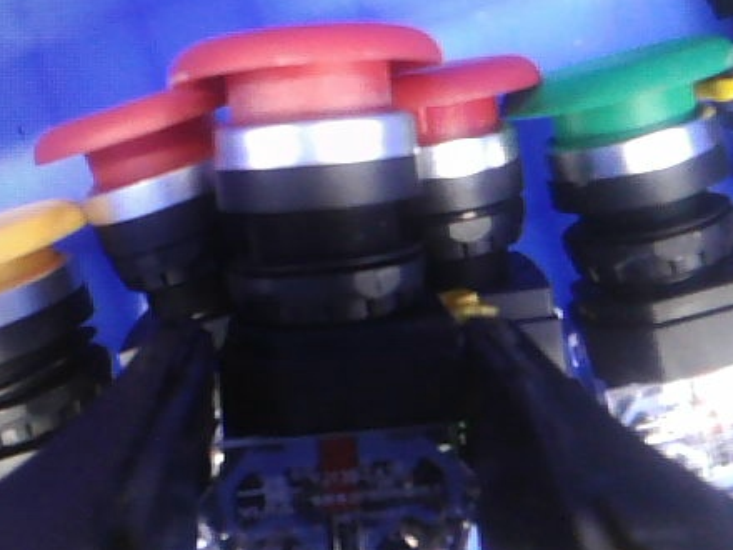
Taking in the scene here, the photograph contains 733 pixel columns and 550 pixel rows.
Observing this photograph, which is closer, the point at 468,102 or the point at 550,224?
the point at 468,102

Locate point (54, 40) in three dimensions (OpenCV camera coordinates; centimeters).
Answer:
(-6.1, -4.5, 15.4)

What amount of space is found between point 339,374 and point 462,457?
21mm

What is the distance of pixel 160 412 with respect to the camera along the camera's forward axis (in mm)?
93

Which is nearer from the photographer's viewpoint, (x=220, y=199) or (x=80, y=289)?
(x=220, y=199)

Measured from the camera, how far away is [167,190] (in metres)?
0.130

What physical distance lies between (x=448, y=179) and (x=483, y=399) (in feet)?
0.130

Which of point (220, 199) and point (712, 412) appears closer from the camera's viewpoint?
point (220, 199)

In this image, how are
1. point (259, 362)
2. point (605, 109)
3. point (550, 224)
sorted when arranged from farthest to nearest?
1. point (550, 224)
2. point (605, 109)
3. point (259, 362)

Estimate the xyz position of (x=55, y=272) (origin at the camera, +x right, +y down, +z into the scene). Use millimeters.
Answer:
(-52, 0, 136)

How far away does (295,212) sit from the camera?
110 millimetres

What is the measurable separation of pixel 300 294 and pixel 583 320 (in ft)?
0.192

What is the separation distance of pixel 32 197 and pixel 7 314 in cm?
3.5

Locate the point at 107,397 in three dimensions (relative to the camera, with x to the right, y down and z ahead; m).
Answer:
(-0.030, 0.014, 0.096)

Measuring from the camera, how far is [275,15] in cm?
15.5

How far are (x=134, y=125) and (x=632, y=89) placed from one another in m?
0.077

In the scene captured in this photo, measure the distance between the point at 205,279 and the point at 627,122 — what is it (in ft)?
0.241

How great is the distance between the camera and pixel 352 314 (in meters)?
0.112

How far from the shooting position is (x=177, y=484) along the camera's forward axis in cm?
9.6

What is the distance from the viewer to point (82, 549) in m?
0.066

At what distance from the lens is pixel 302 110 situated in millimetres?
109

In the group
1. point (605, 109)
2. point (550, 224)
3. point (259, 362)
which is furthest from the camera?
point (550, 224)

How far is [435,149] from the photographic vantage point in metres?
0.131
